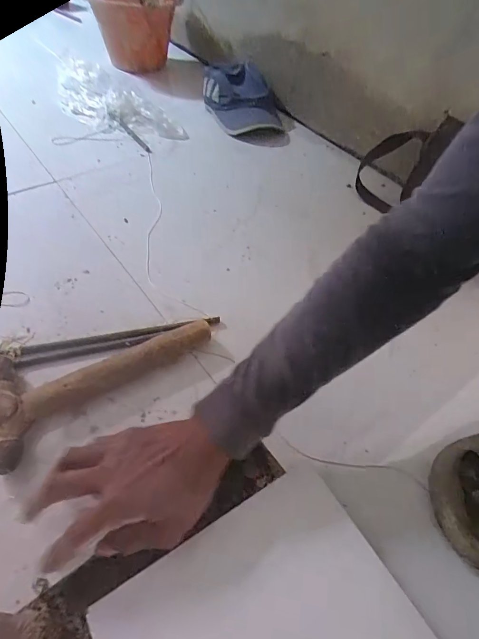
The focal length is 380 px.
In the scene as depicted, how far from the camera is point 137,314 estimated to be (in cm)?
53.4

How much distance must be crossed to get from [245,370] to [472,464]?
26.6cm

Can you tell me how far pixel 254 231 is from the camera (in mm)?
664

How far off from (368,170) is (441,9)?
0.280 meters

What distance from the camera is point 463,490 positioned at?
1.268ft

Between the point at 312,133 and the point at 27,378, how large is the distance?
31.63 inches

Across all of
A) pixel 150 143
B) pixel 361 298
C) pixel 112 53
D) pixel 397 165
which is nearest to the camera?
pixel 361 298

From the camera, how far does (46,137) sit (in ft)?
2.695

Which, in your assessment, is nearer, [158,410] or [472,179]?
[472,179]

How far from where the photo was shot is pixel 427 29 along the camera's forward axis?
0.561 metres

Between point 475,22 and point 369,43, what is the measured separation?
0.211 m

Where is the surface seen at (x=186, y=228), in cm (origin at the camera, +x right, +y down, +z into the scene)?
(-9.1, -15.7, 65.3)

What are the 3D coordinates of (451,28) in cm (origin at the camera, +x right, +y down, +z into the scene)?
(32.0, -44.0, 57.1)

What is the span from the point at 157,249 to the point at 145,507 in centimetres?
40.4

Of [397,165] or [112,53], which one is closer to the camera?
[397,165]

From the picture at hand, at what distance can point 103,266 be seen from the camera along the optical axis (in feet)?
1.933

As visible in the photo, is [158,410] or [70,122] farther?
[70,122]

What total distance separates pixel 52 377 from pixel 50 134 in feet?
2.069

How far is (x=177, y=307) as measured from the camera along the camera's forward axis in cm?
54.3

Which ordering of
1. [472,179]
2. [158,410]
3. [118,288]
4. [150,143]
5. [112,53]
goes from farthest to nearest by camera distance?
[112,53] > [150,143] > [118,288] > [158,410] > [472,179]

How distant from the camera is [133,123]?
2.839ft

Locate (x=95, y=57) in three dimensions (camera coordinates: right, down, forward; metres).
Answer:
(-0.423, -0.769, 1.109)

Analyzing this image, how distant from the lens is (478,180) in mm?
243
